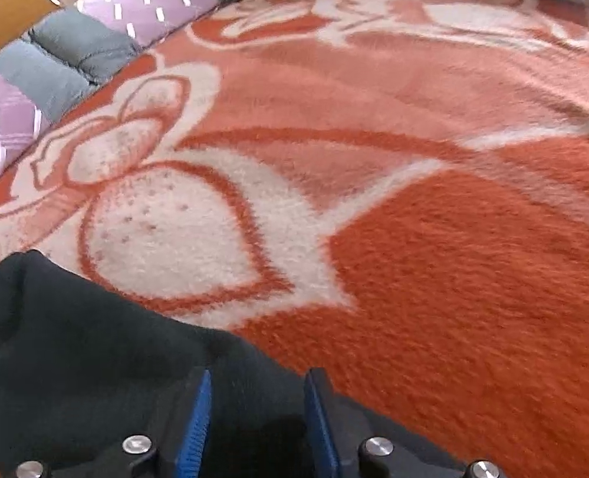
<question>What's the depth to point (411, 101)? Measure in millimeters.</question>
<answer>Looks like 315 mm.</answer>
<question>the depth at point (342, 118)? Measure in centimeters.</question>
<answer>Somewhere near 32.1 cm.</answer>
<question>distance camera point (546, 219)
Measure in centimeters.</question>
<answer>19.5 cm, roughly.</answer>
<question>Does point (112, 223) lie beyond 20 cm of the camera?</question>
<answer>Yes.</answer>
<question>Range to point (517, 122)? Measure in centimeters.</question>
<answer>Approximately 26.1 cm.</answer>
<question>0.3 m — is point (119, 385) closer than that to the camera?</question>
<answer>Yes.</answer>
